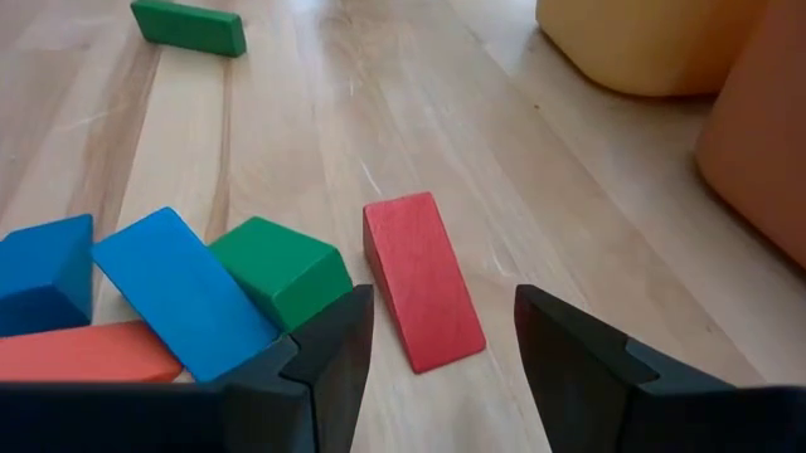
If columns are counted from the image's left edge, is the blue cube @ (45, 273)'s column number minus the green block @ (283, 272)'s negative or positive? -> negative
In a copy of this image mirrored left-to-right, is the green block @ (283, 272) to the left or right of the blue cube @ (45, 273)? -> left
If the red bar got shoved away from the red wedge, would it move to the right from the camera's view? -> no
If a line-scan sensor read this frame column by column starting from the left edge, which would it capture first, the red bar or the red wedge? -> the red bar
